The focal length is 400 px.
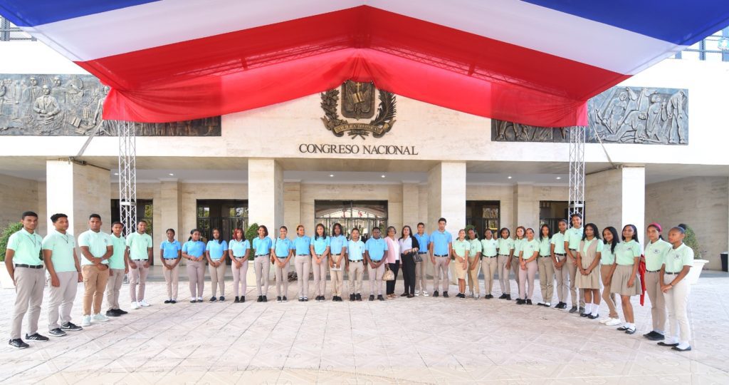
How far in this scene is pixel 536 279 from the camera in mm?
11266

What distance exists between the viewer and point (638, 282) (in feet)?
19.1

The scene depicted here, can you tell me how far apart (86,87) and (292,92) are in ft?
18.6

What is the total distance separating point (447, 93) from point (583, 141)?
4251mm

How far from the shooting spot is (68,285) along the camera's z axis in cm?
576

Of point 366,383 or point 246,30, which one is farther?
point 246,30

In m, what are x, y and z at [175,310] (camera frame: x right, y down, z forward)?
(-3.51, 2.19, 7.35)

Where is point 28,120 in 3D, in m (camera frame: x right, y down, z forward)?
(-8.97, -1.93, 10.55)

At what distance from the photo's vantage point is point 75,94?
35.0 ft

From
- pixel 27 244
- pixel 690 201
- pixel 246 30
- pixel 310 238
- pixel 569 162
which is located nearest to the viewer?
pixel 27 244

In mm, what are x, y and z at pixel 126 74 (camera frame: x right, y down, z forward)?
(-4736, -2343, 7867)

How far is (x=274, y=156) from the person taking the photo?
11.1 m

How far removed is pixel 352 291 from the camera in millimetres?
8398

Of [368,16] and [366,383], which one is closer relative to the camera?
[366,383]

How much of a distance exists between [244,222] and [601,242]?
15101 mm

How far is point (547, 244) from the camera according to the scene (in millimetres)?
7617

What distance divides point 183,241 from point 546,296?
14.9 m

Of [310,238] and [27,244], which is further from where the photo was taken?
[310,238]

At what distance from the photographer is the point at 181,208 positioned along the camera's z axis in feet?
56.6

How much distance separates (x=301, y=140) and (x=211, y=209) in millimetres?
8865

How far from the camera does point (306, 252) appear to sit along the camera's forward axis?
26.7 feet

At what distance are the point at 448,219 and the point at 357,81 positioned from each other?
4.74 meters

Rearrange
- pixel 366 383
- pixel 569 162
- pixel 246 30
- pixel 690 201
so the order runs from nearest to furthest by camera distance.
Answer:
pixel 366 383
pixel 246 30
pixel 569 162
pixel 690 201
